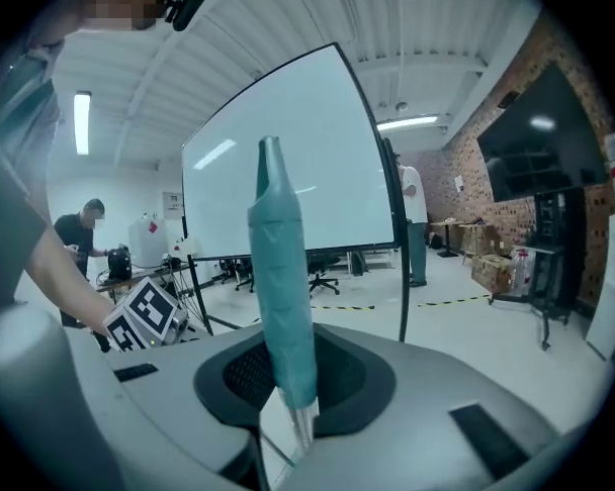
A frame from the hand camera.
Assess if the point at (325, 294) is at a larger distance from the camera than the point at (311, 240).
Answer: yep
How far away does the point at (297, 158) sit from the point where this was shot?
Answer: roughly 0.496 m
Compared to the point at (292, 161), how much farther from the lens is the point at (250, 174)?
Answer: roughly 0.080 m
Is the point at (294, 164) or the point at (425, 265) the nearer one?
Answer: the point at (294, 164)
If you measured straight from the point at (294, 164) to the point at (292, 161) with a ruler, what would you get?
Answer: roughly 0.015 m
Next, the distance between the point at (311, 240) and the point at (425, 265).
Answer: roughly 1.994 m
